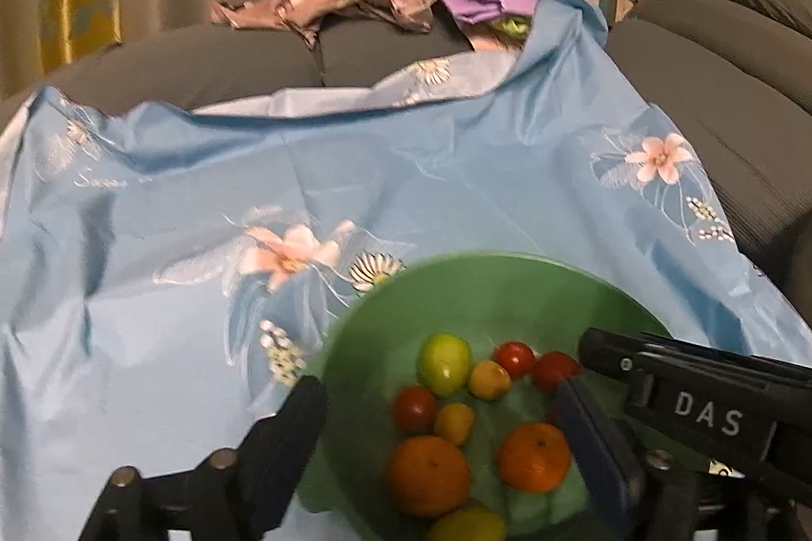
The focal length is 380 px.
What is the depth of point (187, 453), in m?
0.19
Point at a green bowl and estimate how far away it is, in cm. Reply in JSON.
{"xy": [377, 325], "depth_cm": 21.8}
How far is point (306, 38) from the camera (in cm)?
48.5
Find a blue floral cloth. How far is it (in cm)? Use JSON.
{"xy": [135, 250], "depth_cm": 29.7}
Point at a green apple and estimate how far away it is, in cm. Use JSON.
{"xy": [444, 363], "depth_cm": 23.8}
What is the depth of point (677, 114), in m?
0.55
